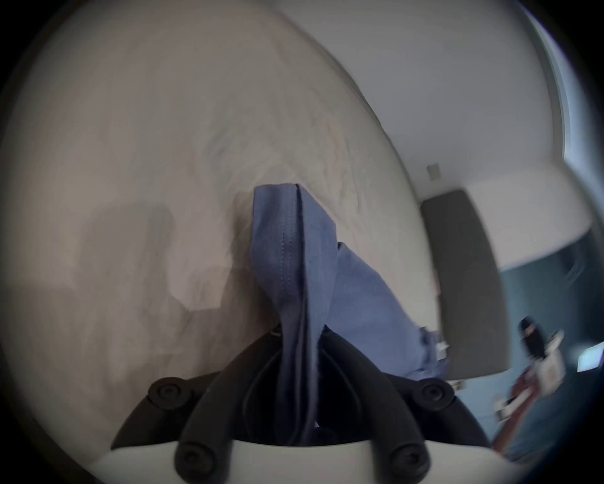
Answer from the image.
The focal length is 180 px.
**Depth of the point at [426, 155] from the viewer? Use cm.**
Approx. 110.1 centimetres

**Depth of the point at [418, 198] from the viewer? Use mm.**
Approx. 1448 millimetres

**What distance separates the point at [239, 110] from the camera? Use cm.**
Approx. 14.5 centimetres

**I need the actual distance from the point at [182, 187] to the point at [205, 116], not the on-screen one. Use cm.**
Approx. 7.6 centimetres

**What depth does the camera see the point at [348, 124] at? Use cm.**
Approx. 42.0 centimetres

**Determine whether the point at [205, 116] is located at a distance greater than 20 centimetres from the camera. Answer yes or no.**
No

